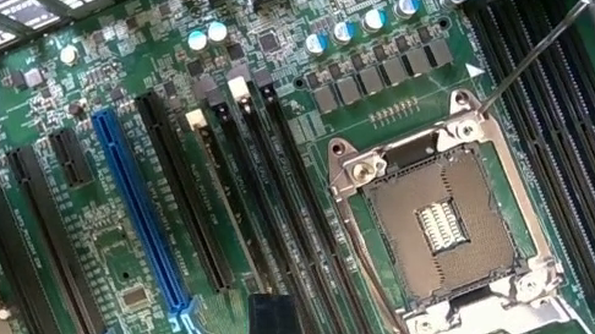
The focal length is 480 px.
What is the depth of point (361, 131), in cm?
20.8
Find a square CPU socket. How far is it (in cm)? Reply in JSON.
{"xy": [436, 213], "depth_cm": 20.6}
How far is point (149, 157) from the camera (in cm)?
21.3
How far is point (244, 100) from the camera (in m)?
0.198
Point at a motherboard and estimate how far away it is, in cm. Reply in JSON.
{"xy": [262, 126], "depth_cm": 20.6}
